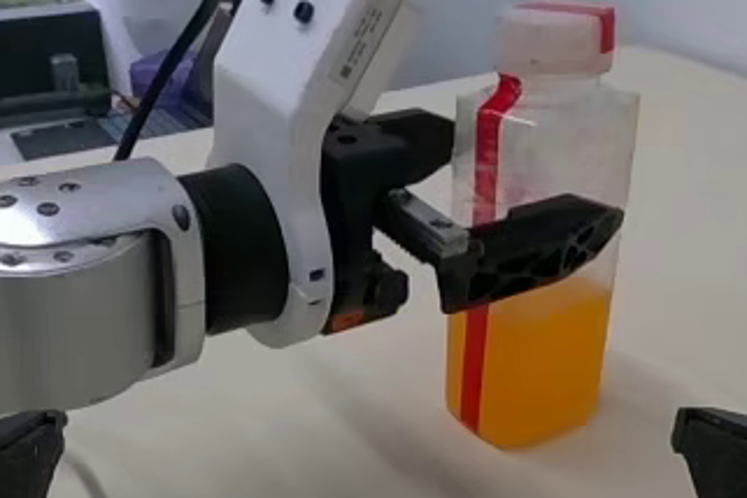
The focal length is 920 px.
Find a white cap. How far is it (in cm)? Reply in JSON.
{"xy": [545, 38], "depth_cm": 29.1}
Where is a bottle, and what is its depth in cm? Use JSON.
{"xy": [545, 136], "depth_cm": 29.6}
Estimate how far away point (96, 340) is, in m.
0.241
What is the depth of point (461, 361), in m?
0.351
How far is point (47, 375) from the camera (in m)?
0.238
